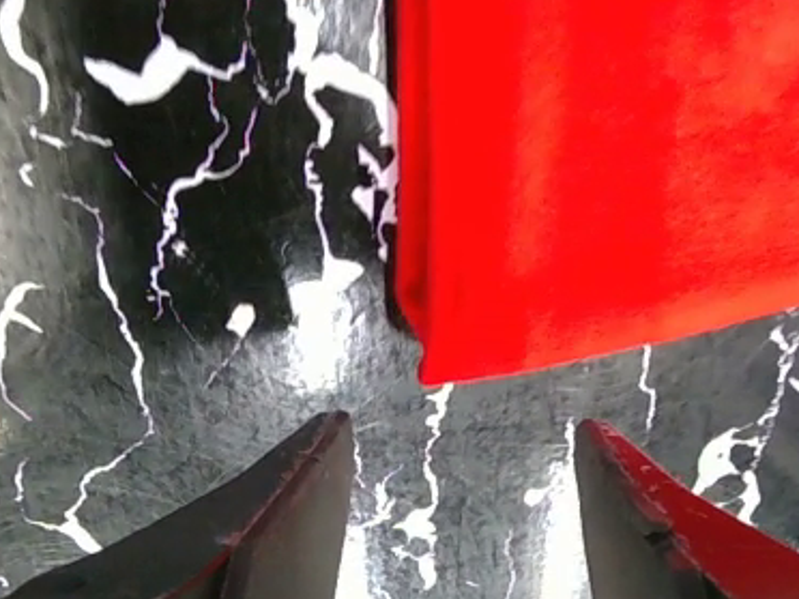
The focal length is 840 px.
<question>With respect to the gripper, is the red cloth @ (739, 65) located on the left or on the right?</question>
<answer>right</answer>
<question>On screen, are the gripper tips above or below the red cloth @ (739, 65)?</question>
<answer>below</answer>
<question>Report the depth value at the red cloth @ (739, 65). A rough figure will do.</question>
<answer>~6 inches</answer>
